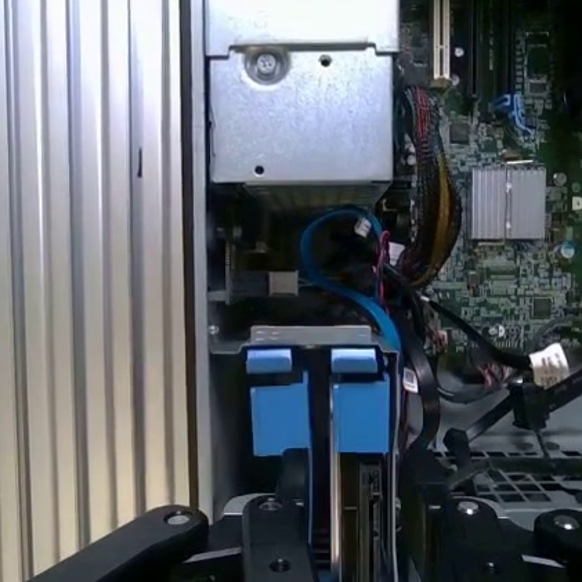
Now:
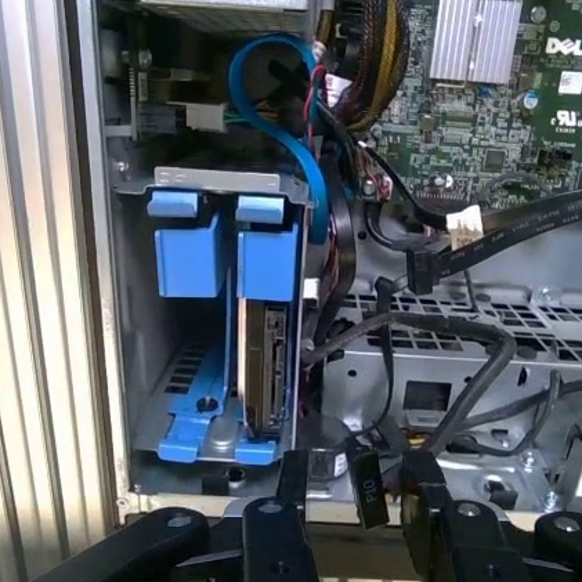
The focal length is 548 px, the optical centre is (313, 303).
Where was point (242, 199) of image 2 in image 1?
[334, 352]
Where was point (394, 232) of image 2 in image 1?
[453, 385]
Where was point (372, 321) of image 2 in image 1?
[453, 475]
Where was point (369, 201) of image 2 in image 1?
[427, 355]
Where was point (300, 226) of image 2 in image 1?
[392, 374]
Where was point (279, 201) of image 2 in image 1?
[371, 351]
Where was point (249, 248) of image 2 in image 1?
[345, 399]
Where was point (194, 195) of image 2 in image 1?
[288, 351]
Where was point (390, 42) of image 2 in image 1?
[445, 207]
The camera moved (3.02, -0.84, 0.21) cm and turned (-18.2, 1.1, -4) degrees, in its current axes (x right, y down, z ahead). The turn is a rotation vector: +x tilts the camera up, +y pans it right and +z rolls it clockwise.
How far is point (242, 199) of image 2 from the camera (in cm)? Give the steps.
Same point in image 1: (334, 352)
Lens distortion: small
Corrected for the turn = (334, 352) rotated by (18.2, -1.1, 4) degrees = (326, 177)
Parallax in x = 326 - 242 = 84 px
Pixels from centre = 326 - 313 = 13 px
Depth = (focal length × move right - pixels from centre × move ahead) / parallax = (548 × 3.02 - 13 × 0.21) / 84 = (1654.96 - 2.73) / 84 = 1652.23 / 84 = 19.7 cm
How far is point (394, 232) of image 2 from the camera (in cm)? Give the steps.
Same point in image 1: (453, 385)
Lens distortion: small
Corrected for the turn = (453, 385) rotated by (18.2, -1.1, 4) degrees = (442, 219)
Parallax in x = 442 - 394 = 48 px
Pixels from centre = 442 - 313 = 129 px
Depth = (focal length × move right - pixels from centre × move ahead) / parallax = (548 × 3.02 - 129 × 0.21) / 48 = (1654.96 - 27.09) / 48 = 1627.87 / 48 = 33.9 cm
